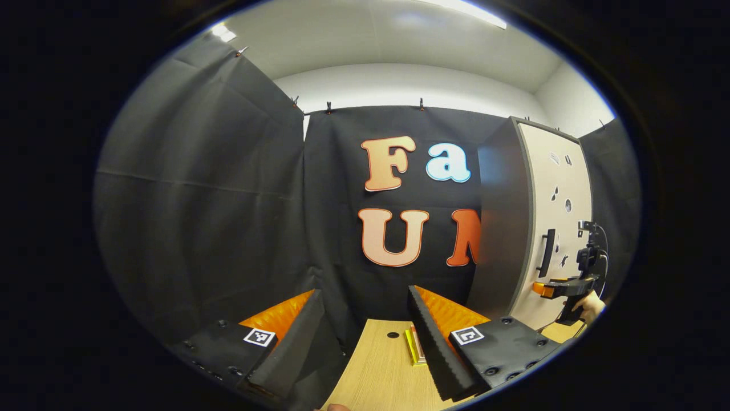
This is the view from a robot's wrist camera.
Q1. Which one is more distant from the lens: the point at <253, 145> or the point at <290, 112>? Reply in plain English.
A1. My answer is the point at <290, 112>.

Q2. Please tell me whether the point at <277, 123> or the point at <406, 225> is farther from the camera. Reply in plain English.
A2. The farther one is the point at <406, 225>.

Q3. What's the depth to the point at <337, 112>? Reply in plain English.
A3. That's 966 mm.

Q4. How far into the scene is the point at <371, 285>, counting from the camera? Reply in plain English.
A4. About 897 mm.

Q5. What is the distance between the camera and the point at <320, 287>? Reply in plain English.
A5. About 864 mm from the camera.

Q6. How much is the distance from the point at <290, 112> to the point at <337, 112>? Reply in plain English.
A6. About 315 mm, straight-line.

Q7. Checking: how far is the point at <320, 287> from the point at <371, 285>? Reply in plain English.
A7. Around 275 mm, point to point.

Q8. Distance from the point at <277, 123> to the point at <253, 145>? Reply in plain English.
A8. I'd say 216 mm.

